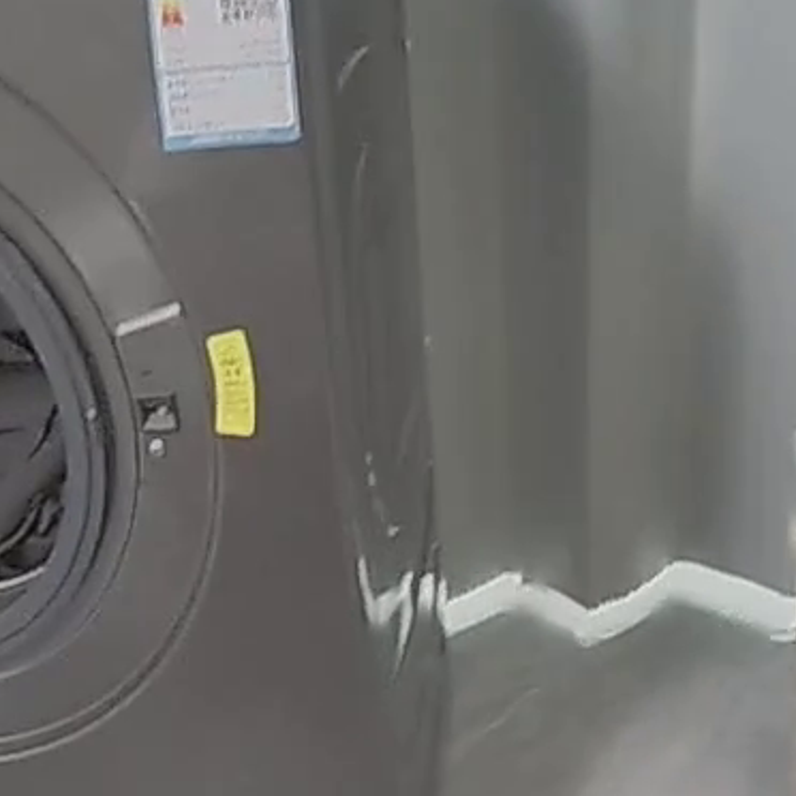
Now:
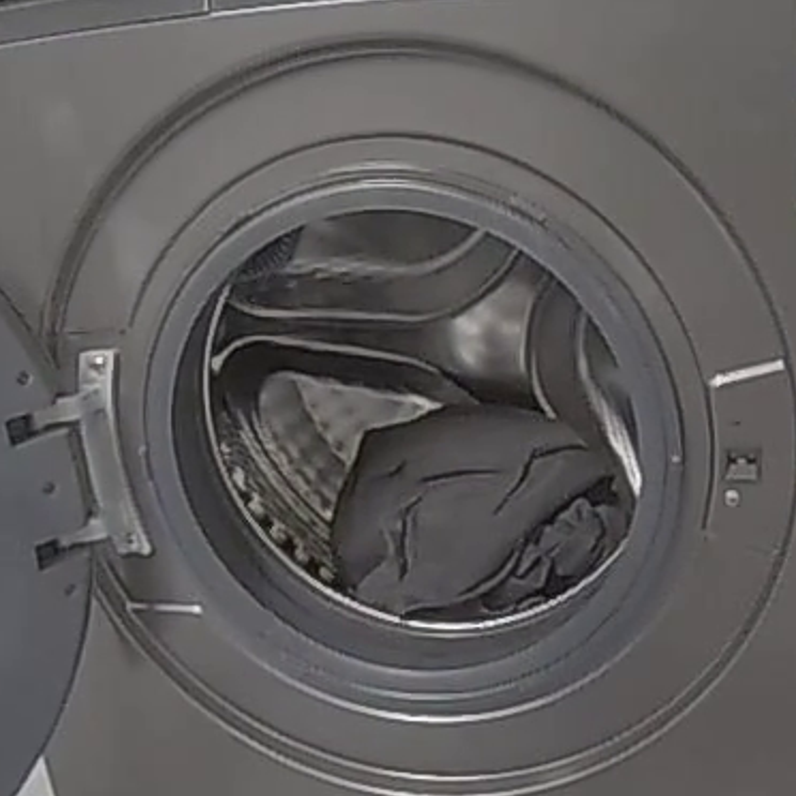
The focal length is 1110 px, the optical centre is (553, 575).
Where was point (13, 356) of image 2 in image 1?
out of view
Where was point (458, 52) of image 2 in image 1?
out of view
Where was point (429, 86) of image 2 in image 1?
out of view
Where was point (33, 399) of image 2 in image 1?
out of view
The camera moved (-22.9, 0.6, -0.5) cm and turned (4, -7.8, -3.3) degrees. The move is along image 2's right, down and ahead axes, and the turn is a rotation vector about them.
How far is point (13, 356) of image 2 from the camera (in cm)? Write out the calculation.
Match in image 1: out of view, so can't triangulate
Depth by eye ≈ 57.0 cm
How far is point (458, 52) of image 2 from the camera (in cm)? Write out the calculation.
Match in image 1: out of view, so can't triangulate
Depth by eye ≈ 52.7 cm
